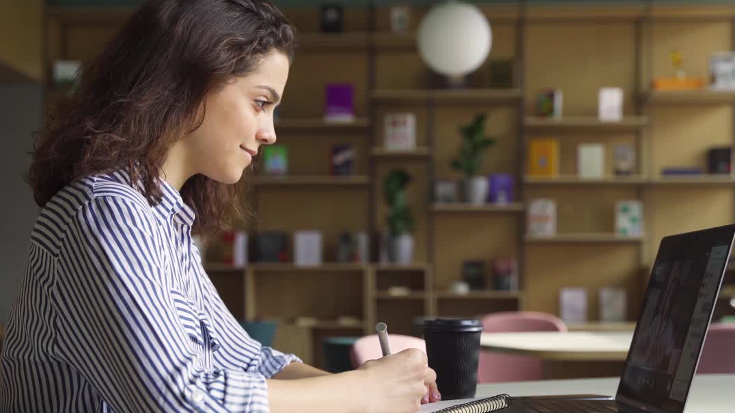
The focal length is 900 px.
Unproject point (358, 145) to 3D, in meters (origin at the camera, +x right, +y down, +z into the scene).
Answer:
(-0.07, -0.43, 6.44)

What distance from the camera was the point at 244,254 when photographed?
6259mm

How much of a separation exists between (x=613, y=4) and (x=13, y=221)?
14.6 feet

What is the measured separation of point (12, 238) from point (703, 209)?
4.81 meters

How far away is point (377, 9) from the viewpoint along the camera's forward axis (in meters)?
6.51

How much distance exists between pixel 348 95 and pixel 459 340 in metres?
4.96

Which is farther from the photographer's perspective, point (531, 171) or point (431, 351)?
point (531, 171)

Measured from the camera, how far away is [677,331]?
1198mm

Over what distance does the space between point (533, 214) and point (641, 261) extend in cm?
83

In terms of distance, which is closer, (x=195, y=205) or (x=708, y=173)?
(x=195, y=205)

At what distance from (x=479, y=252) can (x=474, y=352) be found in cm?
497

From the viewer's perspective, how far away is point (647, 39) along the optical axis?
20.8 feet

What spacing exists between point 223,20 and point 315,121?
489cm

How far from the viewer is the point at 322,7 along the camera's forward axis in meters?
6.33

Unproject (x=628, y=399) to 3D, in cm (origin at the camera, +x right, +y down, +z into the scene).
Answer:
(39, 28, 132)

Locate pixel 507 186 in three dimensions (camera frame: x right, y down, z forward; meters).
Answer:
(0.96, -0.14, 6.19)

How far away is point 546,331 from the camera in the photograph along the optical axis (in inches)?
152

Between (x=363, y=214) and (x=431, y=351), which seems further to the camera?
(x=363, y=214)

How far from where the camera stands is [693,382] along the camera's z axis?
5.67ft

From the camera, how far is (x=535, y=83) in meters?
6.39

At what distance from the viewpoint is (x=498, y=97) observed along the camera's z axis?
6219 millimetres
